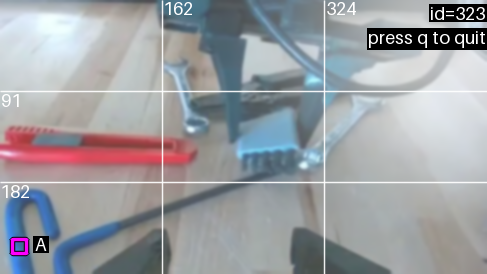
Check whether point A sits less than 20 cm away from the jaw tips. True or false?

True.

